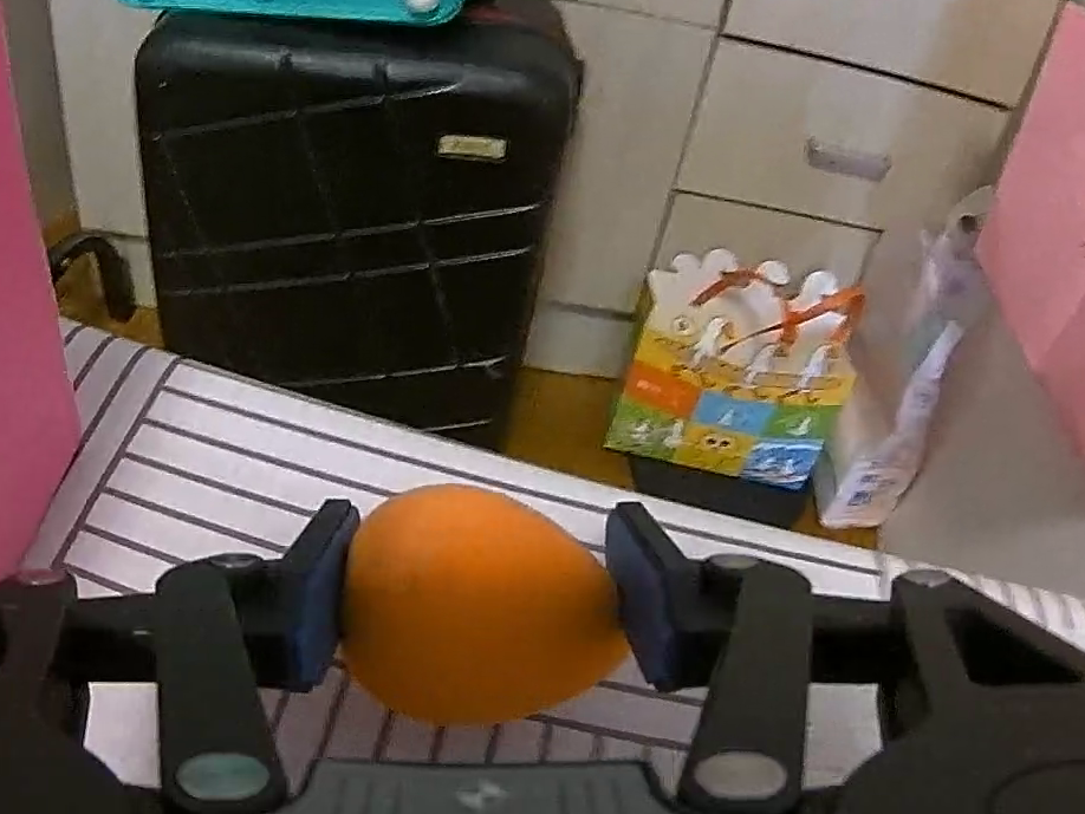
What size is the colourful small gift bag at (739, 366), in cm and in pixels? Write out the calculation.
Actual span ≈ 25.1 cm
Endpoints: (714, 474), (764, 264)
Apparent span = sqrt((764 - 714)^2 + (474 - 264)^2) = 216 px
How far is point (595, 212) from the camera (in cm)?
96.3
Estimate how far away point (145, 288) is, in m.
1.093
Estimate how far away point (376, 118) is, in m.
0.651
